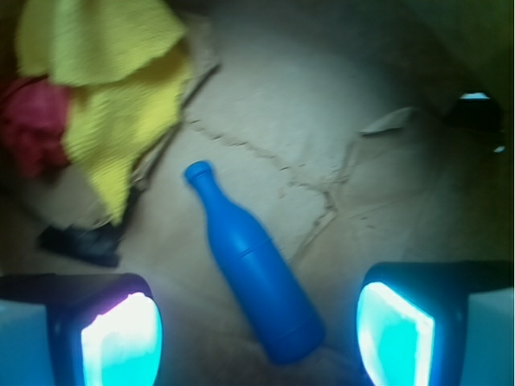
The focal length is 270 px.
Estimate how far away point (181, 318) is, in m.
0.15
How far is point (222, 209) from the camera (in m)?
0.14
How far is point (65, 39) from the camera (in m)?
0.10
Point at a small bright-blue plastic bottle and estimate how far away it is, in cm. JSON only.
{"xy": [253, 277], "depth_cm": 12.9}
